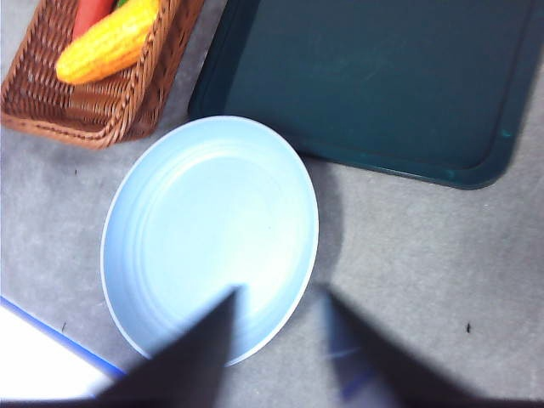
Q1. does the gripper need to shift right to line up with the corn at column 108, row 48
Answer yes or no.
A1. No

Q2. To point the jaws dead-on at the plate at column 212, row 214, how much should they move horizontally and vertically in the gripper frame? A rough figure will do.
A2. Left: 2 inches, down: 2 inches

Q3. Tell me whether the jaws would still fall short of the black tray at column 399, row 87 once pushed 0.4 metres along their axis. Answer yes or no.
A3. No

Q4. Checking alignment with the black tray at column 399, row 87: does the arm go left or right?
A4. Right

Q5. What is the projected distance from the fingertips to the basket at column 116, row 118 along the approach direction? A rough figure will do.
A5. Approximately 8 inches

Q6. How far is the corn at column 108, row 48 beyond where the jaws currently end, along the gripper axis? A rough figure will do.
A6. Approximately 11 inches

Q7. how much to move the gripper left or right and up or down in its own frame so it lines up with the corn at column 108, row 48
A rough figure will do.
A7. Left: 6 inches, up: 3 inches

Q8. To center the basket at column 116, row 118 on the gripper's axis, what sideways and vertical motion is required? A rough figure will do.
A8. Left: 5 inches, up: 1 inch

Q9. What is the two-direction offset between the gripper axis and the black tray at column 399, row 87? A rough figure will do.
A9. Right: 3 inches, up: 2 inches

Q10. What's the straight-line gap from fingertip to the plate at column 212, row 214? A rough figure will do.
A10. Approximately 8 inches

